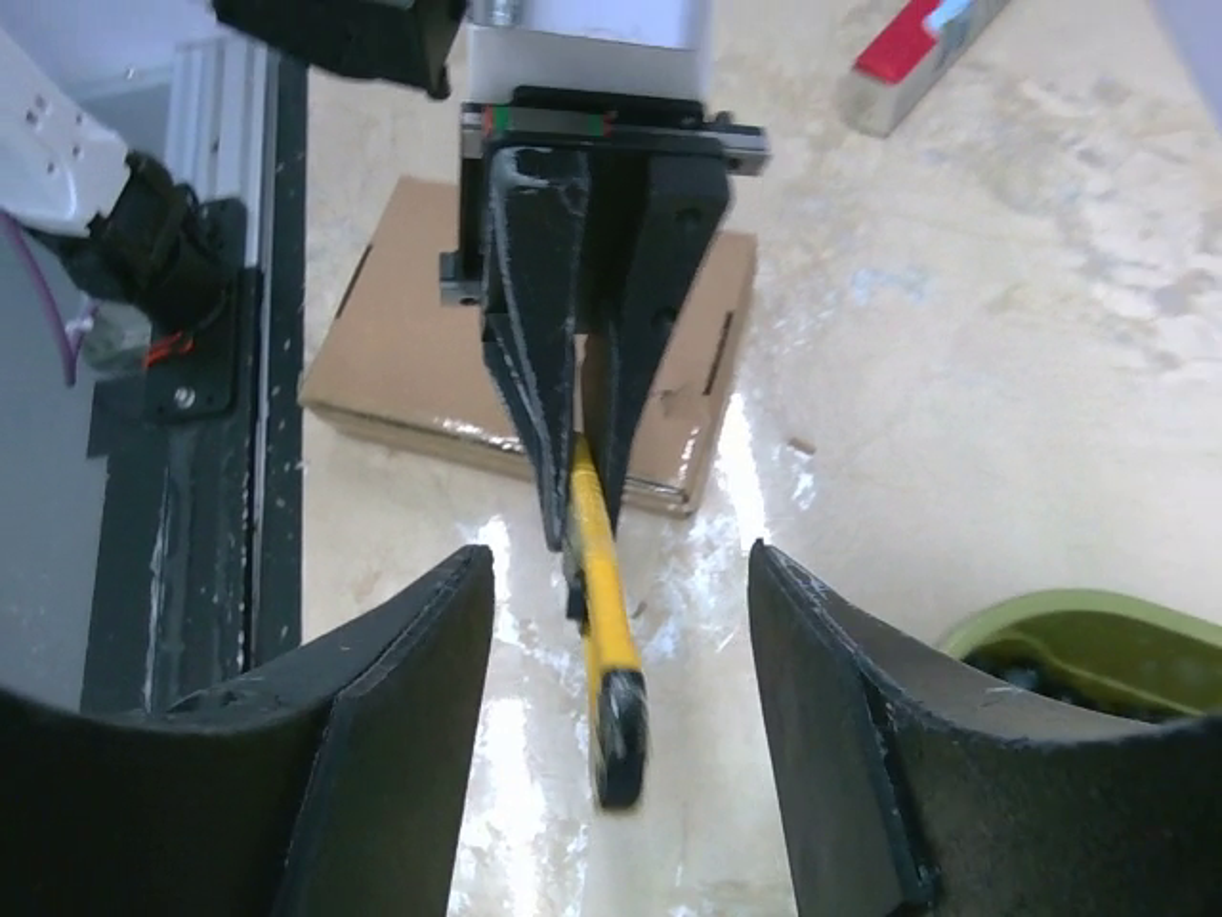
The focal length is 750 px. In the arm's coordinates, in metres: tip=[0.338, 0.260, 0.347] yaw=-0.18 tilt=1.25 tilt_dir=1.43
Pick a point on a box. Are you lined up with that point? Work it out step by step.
Box: pixel (396, 377)
Going straight down, the gripper lands at: (635, 595)
Gap right in the picture ≈ -0.177 m
Gap up in the picture ≈ 0.192 m
Picture right, in the arm's axes = (cos(yaw), sin(yaw)) = (cos(-0.18), sin(-0.18)) = (0.984, -0.179)
Picture up, in the arm's axes = (-sin(yaw), cos(yaw)) = (0.179, 0.984)
Move = gap right × picture right + gap up × picture up = -0.177 × (0.984, -0.179) + 0.192 × (0.179, 0.984) = (-0.140, 0.221) m
Goal = tip + move = (0.338, 0.260) + (-0.140, 0.221) = (0.198, 0.481) m
Length of the move = √((-0.140)² + 0.221²) = 0.262 m
Lined up (within 0.02 m)? 0.262 ≥ 0.02, so no
